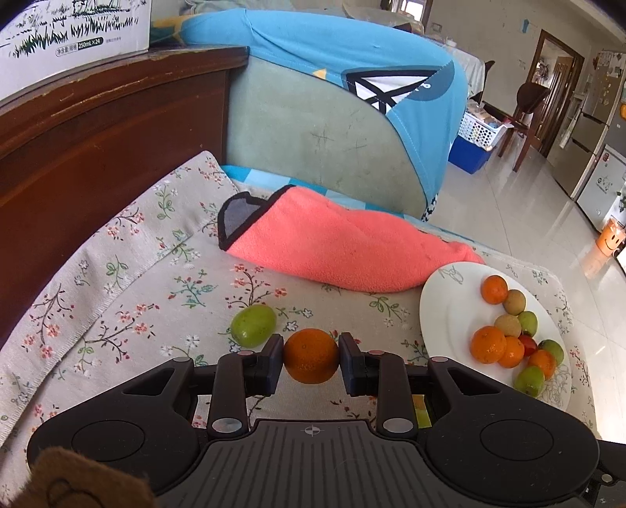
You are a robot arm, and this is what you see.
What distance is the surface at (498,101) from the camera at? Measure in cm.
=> The camera is 312.1 centimetres from the surface at (498,101).
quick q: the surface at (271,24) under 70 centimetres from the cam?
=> Yes.
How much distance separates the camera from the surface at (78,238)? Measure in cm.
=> It's about 20.3 centimetres away.
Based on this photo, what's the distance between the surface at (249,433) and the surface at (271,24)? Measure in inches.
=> approx 17.0 inches
